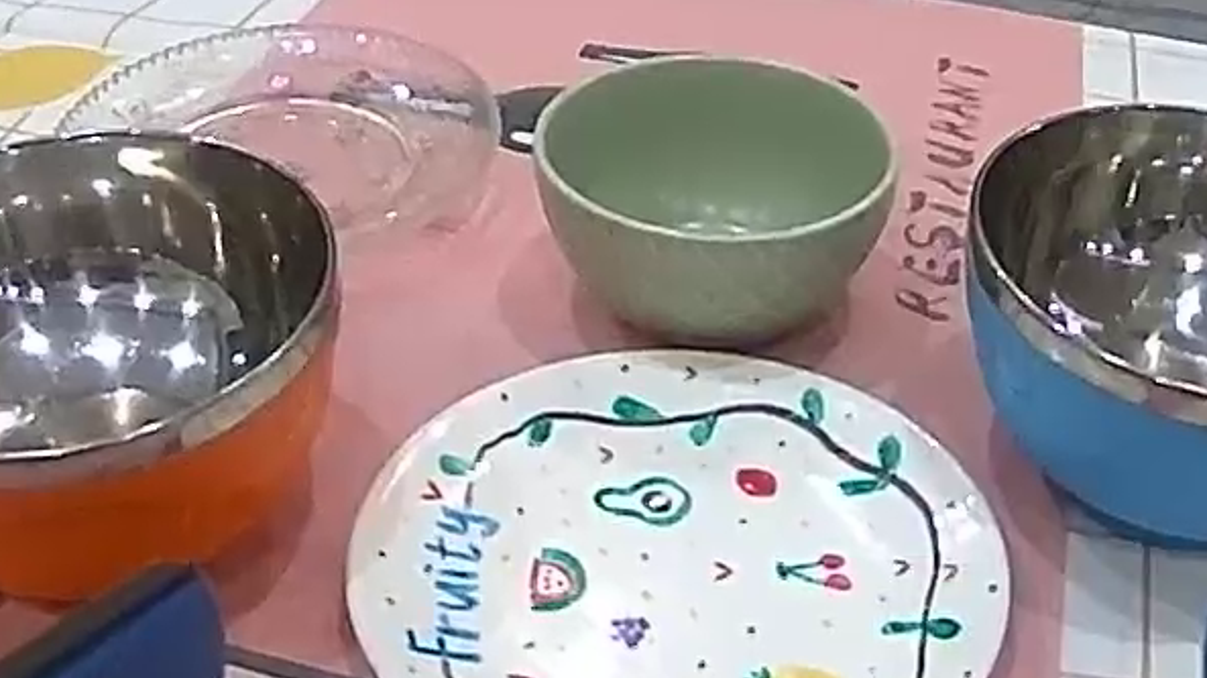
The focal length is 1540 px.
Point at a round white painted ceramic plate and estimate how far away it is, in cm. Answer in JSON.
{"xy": [668, 589], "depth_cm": 33.3}
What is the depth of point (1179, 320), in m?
0.376
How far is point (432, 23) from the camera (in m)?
0.574
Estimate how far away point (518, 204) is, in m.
0.476
